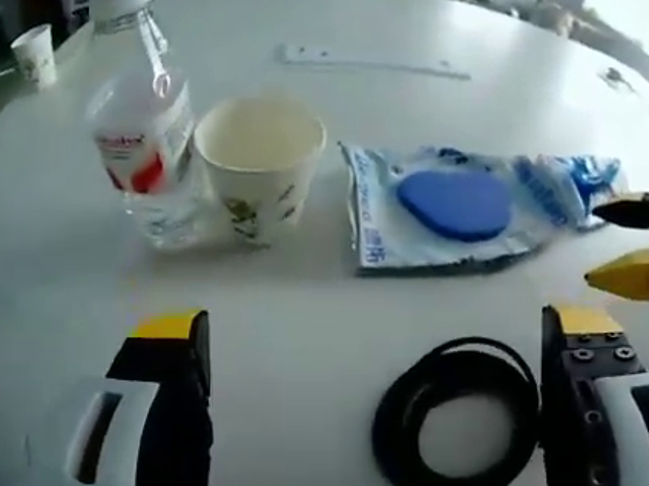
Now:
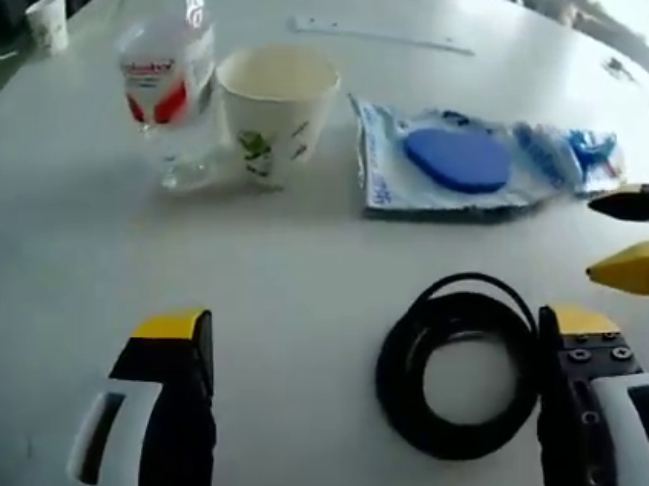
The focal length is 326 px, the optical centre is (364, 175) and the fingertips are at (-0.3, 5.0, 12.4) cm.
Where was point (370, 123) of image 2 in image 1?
[362, 172]
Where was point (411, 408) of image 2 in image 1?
[407, 463]
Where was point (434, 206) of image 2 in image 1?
[431, 261]
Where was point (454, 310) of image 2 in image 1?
[453, 369]
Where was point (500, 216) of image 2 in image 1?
[500, 266]
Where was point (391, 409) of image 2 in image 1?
[387, 465]
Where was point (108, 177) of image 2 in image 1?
[98, 229]
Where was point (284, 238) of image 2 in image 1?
[276, 300]
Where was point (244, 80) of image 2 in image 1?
[225, 143]
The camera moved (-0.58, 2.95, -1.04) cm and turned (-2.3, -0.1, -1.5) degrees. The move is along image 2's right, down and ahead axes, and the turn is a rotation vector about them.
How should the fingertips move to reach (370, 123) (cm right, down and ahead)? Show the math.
Match in image 1: (362, 172)
Lens distortion: small
Corrected for the turn = (362, 172) rotated by (2.3, 0.1, 1.5) degrees = (363, 159)
Parallax in y = 159 - 123 = 36 px
Pixels from centre = 159 - 175 = -16 px
Depth = (focal length × move down - pixels from centre × move ahead) / parallax = (326 × 2.95 - (-16) × (-1.04)) / 36 = (961.7 - 16.64) / 36 = 945.06 / 36 = 26.3 cm
Right of the camera = (x - centre x) × depth / focal length = (370 - 364) × 26.3 / 326 = 0.5 cm
Down from the camera = (y - centre y) × depth / focal length = (123 - 175) × 26.3 / 326 = -4.2 cm
From the fingertips = (right, down, depth) - fingertips = (0.5, -4.2, 26.3) - (-0.3, 5.0, 12.4) = (0.8, -9.2, 13.9) cm
Is that point where the fingertips would close? no
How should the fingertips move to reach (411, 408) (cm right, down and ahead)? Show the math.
Match in image 1: (407, 463)
Lens distortion: too large to triangulate
Depth by eye ≈ 14.0 cm
Right of the camera ≈ 2.5 cm
Down from the camera ≈ 12.4 cm
From the fingertips = (right, down, depth) - fingertips = (2.5, 12.4, 14.0) - (-0.3, 5.0, 12.4) = (2.8, 7.4, 1.6) cm
Is that point where the fingertips would close? no
